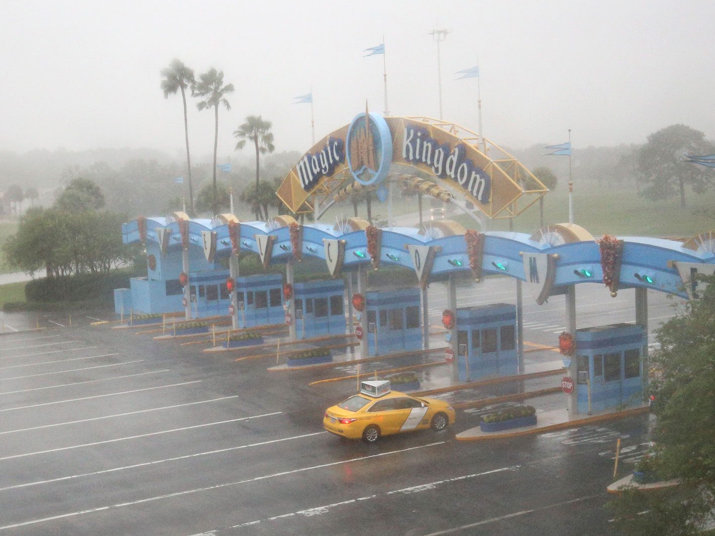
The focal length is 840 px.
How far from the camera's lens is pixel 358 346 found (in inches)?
1570

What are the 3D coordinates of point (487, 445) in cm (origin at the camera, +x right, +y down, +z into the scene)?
(359, 491, 2305)

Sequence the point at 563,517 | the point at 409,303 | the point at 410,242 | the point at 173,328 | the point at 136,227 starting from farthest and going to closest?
the point at 136,227
the point at 173,328
the point at 409,303
the point at 410,242
the point at 563,517

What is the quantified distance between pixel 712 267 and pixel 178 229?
1409 inches

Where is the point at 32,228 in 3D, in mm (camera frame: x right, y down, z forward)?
(-24130, -2928, 62550)

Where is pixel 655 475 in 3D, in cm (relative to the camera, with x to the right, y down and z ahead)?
(627, 437, 1750)

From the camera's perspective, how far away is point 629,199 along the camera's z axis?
48491 mm

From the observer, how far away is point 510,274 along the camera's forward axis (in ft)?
88.9

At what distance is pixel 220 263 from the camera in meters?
67.8

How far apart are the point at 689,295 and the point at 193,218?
35.5 meters

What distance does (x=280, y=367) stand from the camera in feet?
116

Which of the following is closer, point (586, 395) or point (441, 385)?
point (586, 395)

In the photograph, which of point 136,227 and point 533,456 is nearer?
point 533,456

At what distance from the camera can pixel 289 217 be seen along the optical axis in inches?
1522

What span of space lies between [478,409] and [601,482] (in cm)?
812

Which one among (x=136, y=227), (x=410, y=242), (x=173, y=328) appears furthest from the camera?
(x=136, y=227)

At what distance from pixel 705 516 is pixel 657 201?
3298cm

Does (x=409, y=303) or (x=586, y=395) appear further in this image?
(x=409, y=303)

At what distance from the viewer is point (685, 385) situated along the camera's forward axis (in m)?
12.3

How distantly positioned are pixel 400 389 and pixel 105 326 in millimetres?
26767

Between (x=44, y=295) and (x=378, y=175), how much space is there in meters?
41.7

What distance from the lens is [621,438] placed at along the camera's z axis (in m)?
23.3

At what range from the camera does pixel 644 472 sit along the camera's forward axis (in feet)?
57.1
